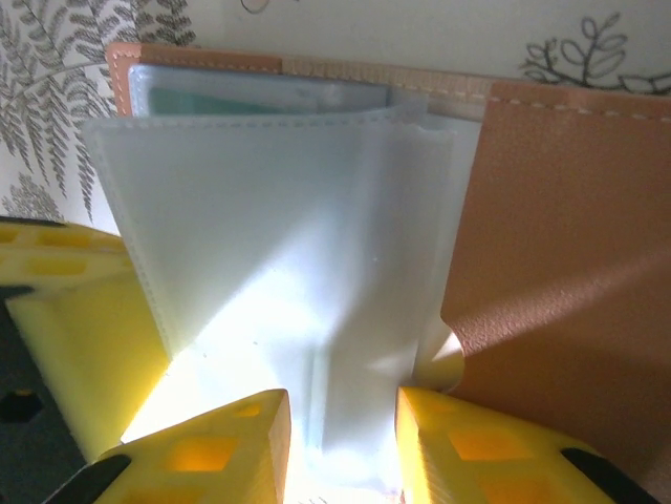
The point at column 340, row 275 has a depth from the camera of three inches.
The distance from the point at column 383, row 395 to the point at column 499, row 402 is one inch.
Along the camera's viewing axis, the point at column 383, row 395 is four inches out.
Measured in 3D, the distance from the point at column 291, row 50 to the point at column 470, row 418 is three inches.
Along the camera's viewing axis, the point at column 192, row 158 is three inches out.
The image puts the point at column 62, row 247 at a depth of three inches.
Relative to the camera, the point at column 291, row 50 sits at a depth of three inches.
Seen from the camera, the point at column 470, row 418 lies at a depth of three inches.
